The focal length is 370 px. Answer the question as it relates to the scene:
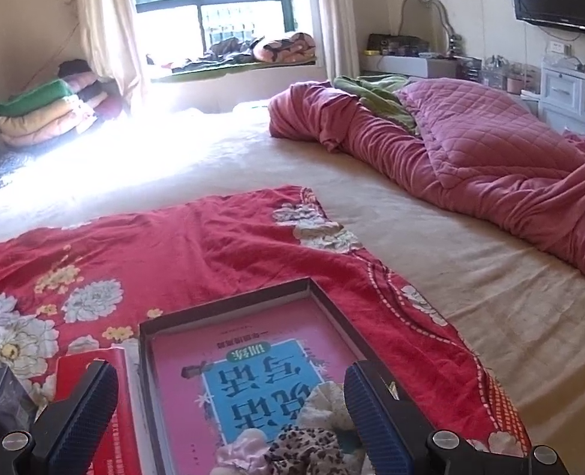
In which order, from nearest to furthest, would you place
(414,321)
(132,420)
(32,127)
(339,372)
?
(132,420) → (339,372) → (414,321) → (32,127)

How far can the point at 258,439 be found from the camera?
27.6cm

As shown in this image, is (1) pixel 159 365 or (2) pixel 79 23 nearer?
(1) pixel 159 365

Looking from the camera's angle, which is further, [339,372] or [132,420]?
[339,372]

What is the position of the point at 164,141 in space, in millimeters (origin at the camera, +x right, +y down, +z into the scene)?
(-495, -388, 1374)

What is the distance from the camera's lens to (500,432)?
0.913ft

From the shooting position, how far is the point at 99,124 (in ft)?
5.947

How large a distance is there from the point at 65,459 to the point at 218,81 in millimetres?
3112

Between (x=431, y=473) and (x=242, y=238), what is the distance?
54.7 centimetres

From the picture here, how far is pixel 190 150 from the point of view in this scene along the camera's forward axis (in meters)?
1.234

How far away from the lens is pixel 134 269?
1.883 ft

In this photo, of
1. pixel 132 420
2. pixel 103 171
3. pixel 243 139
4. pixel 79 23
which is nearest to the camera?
pixel 132 420

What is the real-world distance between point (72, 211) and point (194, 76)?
2292mm

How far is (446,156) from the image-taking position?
74.8 centimetres

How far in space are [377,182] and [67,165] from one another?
3.841ft

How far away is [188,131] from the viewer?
1500 millimetres

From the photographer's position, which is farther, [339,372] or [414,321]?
[414,321]

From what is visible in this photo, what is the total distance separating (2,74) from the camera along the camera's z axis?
6.229 feet

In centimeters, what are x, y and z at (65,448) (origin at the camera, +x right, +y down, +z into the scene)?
(-5.2, 4.9, 6.4)

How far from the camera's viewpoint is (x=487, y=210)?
0.640 meters

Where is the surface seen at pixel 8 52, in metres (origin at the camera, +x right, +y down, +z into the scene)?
(-2.090, -1.518, 1.965)

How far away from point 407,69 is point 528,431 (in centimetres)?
283.8

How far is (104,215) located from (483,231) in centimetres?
81.4
